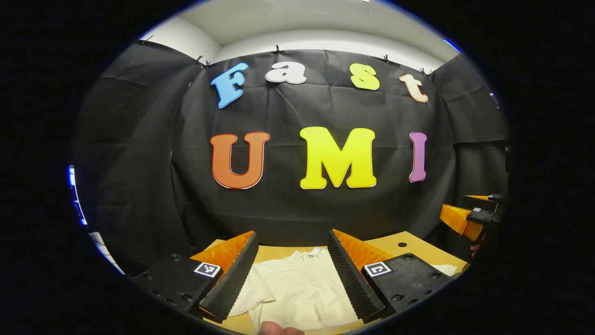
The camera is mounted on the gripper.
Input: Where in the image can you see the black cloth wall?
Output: (325, 209)
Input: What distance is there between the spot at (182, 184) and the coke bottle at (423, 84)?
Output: not in view
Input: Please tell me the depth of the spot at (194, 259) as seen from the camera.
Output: 6.2 cm
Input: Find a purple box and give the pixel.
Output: purple box not found
